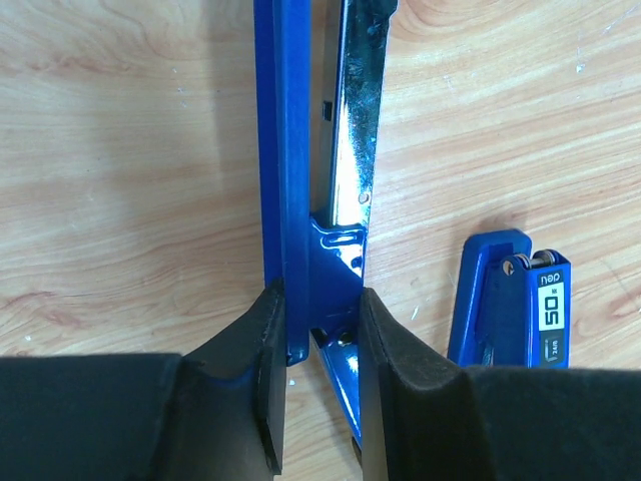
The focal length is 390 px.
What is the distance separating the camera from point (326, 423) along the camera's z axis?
0.623 ft

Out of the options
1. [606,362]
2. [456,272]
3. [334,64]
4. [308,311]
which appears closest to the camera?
[334,64]

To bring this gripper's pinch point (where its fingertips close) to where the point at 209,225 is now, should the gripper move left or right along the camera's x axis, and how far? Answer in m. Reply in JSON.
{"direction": "left", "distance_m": 0.040}

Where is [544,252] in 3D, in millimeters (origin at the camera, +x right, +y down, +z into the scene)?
(91, 3, 162)

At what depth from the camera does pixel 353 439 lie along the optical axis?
0.20m

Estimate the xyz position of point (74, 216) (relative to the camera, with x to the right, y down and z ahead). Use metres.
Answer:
(-0.080, -0.009, 0.123)

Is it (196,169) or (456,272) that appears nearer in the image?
(196,169)

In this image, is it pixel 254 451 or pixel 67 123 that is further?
pixel 67 123

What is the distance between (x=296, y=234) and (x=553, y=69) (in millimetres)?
131

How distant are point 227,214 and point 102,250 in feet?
0.14

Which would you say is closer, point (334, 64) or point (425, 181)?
point (334, 64)

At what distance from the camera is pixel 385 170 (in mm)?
152

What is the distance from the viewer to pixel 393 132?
14.7 cm

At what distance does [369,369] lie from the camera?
0.09m

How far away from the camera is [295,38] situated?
0.09 metres

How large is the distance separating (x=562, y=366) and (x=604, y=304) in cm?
9.3

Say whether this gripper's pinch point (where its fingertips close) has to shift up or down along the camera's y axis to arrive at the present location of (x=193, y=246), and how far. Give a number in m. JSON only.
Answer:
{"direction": "up", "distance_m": 0.018}

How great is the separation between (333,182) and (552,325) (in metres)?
0.11

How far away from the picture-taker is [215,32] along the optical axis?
0.12 metres

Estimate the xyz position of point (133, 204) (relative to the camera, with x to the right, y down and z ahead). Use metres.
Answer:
(-0.063, -0.013, 0.128)

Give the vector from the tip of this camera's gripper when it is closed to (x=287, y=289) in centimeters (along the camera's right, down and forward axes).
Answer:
(-1.1, -0.5, -3.0)

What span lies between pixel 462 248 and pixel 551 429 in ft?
0.51

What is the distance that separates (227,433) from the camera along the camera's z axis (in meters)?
0.06

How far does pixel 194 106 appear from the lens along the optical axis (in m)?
0.12

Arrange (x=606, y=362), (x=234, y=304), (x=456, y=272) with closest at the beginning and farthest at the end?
(x=234, y=304), (x=456, y=272), (x=606, y=362)

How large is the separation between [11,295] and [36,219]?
0.03 metres

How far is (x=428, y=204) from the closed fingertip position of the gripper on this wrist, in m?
0.06
